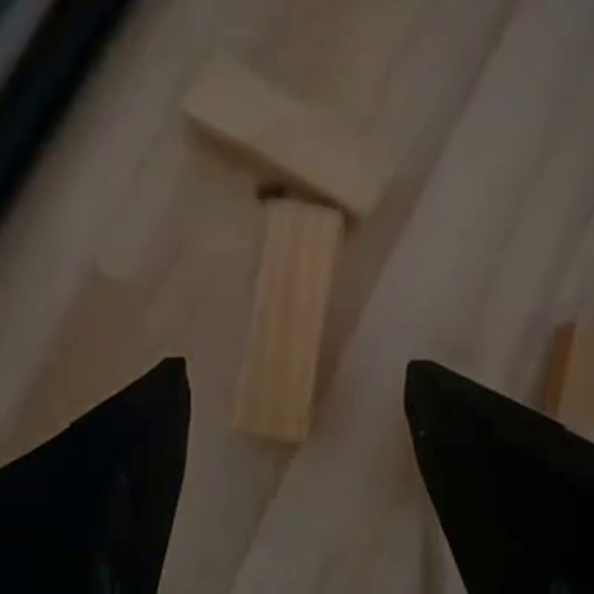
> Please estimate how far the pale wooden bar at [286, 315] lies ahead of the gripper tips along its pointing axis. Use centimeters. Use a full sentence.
Depth-wise, along the approach, the pale wooden bar at [286, 315] lies in front of the fingers by 7.6 cm.
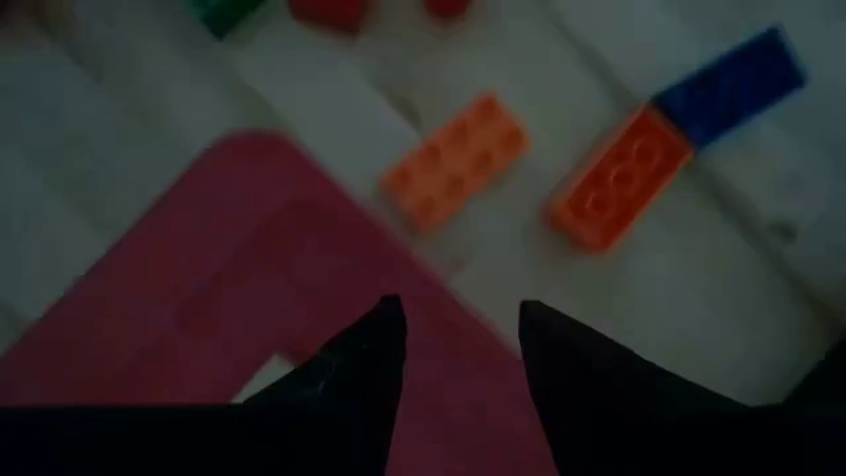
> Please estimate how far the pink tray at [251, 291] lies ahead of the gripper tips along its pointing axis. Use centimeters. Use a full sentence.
Depth-wise, along the approach, the pink tray at [251, 291] lies in front of the fingers by 8.1 cm.
